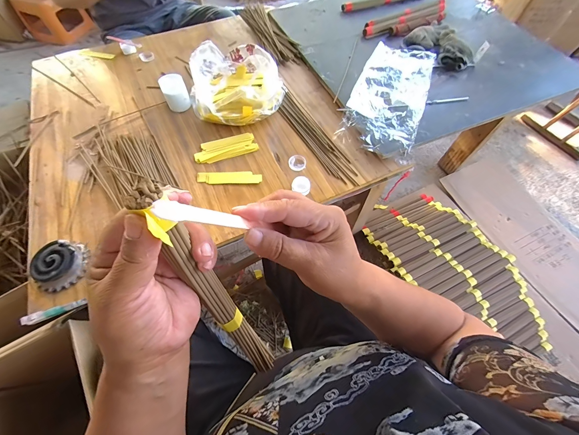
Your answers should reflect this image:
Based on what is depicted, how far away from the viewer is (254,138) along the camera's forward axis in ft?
1.94

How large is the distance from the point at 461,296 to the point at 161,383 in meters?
0.79

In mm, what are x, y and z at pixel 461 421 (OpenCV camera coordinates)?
(109, 128, 160)

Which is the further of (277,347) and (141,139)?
(277,347)

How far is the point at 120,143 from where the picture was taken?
1.871ft

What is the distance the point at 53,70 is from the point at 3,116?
2.689 feet

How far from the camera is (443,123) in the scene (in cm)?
59.3

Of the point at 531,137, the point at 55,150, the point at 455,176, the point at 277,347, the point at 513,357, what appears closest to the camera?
the point at 513,357

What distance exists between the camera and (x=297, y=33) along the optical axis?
0.79m

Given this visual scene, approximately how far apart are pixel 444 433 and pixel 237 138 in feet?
1.91

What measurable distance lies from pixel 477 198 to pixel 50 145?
1341 millimetres

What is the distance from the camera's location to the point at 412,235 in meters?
0.82

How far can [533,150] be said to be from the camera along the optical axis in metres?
1.13

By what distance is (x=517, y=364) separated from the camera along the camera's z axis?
8.11 inches

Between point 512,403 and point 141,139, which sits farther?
point 141,139

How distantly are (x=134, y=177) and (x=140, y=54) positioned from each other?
44.8cm

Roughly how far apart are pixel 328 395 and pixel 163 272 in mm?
176

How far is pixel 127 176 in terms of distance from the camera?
1.723ft

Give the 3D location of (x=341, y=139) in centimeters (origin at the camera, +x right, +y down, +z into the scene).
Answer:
(11.9, -17.8, 58.4)

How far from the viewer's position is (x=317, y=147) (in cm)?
57.9

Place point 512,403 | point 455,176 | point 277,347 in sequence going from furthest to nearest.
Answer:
1. point 455,176
2. point 277,347
3. point 512,403

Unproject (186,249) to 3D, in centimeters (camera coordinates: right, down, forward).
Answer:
(-7.2, 2.2, 17.7)

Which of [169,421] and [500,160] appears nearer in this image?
[169,421]
